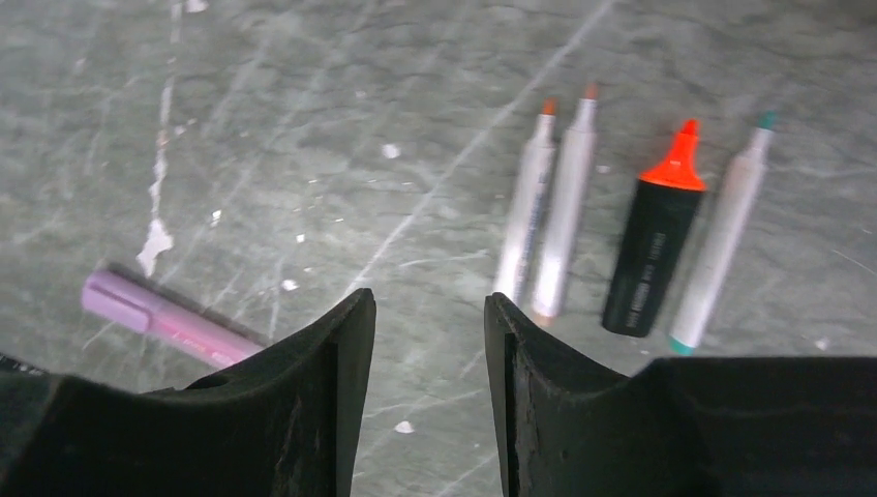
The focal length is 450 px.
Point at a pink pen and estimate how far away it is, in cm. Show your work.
Position in the image: (165, 319)
Opposite edges: (162, 339), (177, 306)
Apparent span = sqrt((177 - 162)**2 + (339 - 306)**2) = 36 px
Physical span ~ 2.0 cm
Distance = focal length * physical span / apparent span = 450 * 2.0 / 36 = 25.0 cm
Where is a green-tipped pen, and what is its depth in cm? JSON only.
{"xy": [724, 238], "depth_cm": 19.2}
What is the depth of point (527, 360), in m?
0.085
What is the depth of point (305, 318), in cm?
25.1
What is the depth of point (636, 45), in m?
0.183
